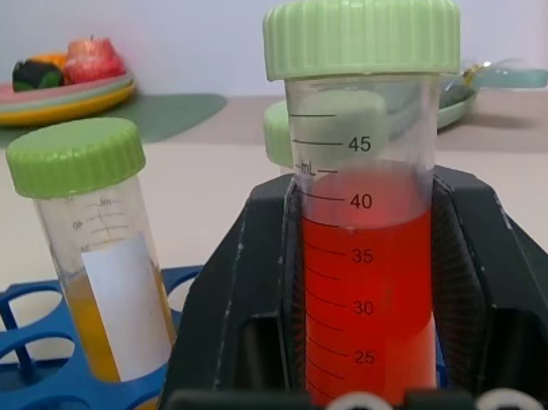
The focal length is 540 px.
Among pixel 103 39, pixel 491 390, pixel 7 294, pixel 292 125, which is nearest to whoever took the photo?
pixel 491 390

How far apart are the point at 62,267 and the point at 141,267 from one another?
2.0 centimetres

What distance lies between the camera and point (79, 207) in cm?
13.8

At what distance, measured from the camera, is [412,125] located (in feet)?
0.271

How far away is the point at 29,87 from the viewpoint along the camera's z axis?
2.213 ft

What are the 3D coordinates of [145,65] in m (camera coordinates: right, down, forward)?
(-0.176, -0.193, 0.745)

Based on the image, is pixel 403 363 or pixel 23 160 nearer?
pixel 403 363

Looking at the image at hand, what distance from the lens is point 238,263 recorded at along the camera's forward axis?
74 mm

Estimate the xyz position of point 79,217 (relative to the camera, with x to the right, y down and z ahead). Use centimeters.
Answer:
(-4.9, 0.3, 13.9)

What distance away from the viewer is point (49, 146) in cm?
13.8

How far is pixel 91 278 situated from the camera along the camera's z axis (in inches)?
5.75

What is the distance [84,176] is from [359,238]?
0.249 feet

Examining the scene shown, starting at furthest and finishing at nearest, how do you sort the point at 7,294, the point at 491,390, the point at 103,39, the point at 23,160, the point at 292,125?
the point at 103,39, the point at 7,294, the point at 23,160, the point at 292,125, the point at 491,390

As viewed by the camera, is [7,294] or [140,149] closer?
[140,149]

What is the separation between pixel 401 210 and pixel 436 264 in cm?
1.2

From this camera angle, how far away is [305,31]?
3.04 inches

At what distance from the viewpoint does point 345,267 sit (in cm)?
9.1

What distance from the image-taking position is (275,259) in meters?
0.074

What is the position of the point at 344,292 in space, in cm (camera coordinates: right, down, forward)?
(1.2, 1.5, 9.3)

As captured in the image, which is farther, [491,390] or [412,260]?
[412,260]

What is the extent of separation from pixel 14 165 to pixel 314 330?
8.8cm

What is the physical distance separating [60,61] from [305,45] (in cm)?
74.8
